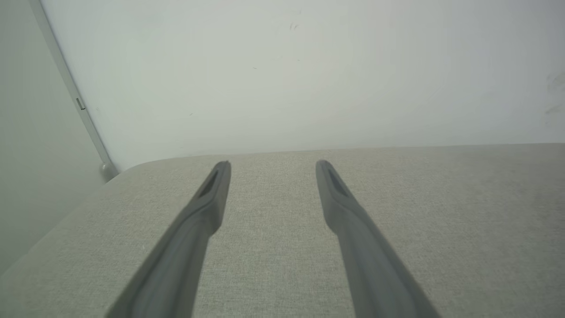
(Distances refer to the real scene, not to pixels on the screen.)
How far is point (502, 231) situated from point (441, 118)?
468mm

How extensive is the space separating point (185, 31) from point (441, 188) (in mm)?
658

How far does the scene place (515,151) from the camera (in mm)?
415

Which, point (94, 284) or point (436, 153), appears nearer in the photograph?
point (94, 284)

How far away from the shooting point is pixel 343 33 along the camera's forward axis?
1.765ft

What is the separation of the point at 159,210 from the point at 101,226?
82mm

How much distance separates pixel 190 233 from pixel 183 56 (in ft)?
2.08

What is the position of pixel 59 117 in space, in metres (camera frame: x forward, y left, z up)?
(0.579, 0.632, 0.092)

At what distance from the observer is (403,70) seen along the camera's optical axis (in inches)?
22.34

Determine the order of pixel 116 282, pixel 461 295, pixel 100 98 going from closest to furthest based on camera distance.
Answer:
pixel 461 295 → pixel 116 282 → pixel 100 98

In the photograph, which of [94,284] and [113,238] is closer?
[94,284]

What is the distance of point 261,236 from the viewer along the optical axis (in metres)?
0.26

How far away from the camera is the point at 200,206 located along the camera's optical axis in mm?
77

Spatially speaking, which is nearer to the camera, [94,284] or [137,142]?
[94,284]

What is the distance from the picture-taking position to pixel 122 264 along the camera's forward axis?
0.24 m

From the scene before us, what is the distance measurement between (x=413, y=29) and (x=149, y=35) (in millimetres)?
678

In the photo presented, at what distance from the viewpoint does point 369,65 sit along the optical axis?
22.36 inches

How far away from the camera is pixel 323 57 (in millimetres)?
565

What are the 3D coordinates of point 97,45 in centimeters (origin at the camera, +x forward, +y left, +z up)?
(57.8, 51.8, 29.3)

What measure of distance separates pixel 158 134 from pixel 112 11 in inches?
13.84

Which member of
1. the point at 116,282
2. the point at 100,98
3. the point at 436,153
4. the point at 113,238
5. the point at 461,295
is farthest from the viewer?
the point at 100,98

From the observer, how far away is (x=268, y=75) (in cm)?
59.3

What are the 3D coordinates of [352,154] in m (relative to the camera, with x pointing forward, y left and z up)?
(0.443, -0.143, -0.008)
